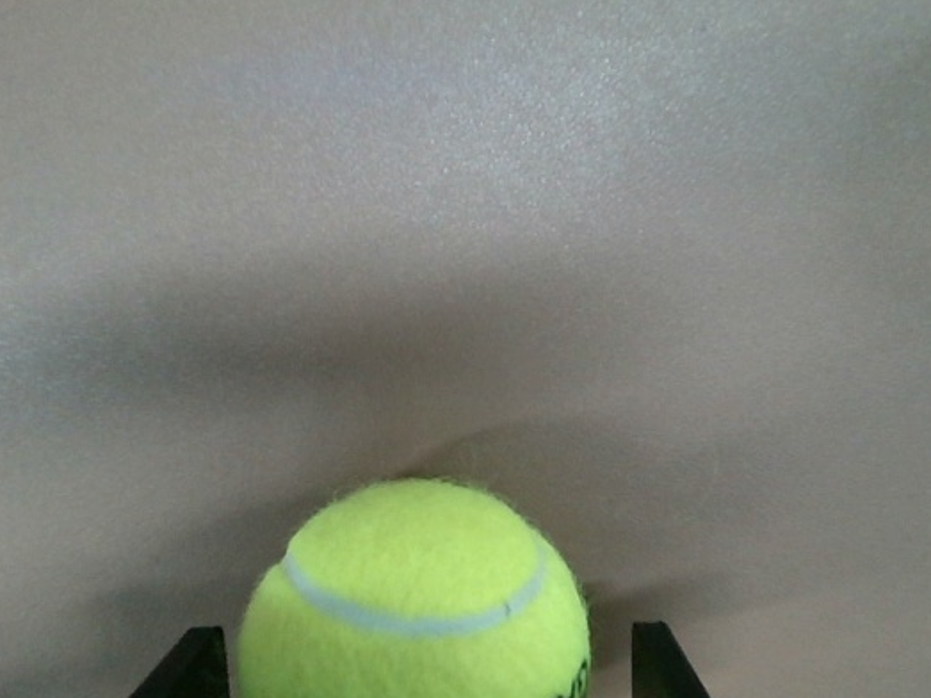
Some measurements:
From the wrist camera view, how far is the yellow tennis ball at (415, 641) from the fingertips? Estimated at 5.7 centimeters.
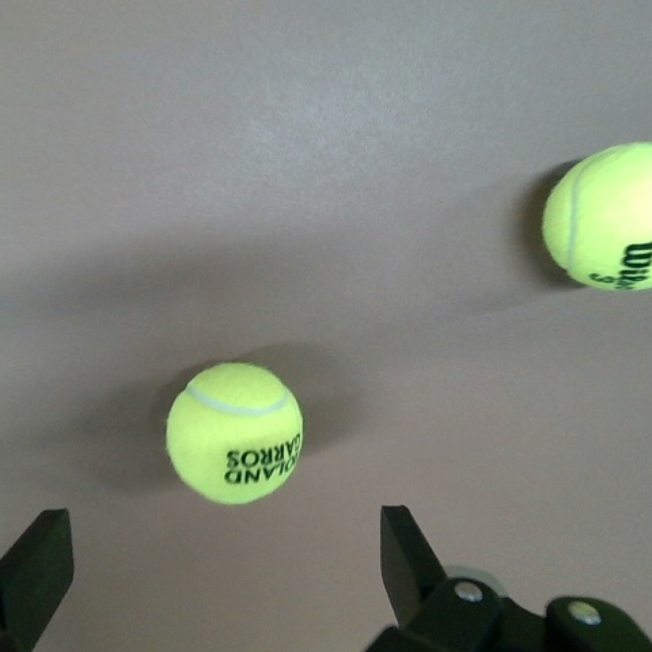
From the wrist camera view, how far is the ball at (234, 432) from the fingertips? Estimated at 7.5 centimeters.
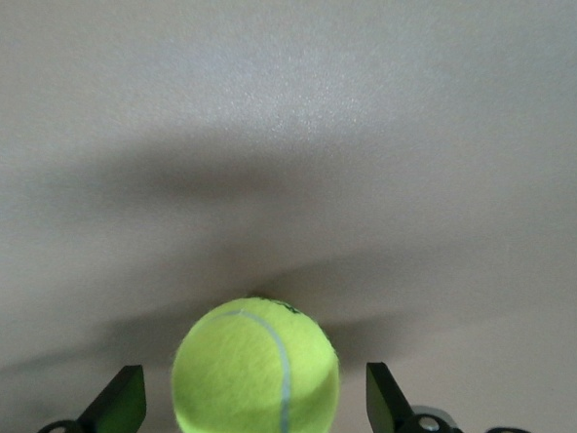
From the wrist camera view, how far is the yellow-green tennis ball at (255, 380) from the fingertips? Estimated at 3.6 centimeters.
